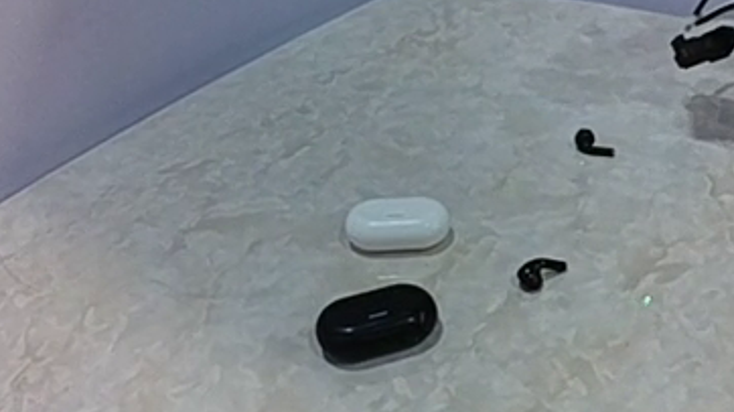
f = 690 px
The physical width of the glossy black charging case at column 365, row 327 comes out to 1.5 inches.
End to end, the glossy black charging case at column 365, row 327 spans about 2.6 inches.
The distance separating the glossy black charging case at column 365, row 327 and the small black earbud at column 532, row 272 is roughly 4.3 inches.
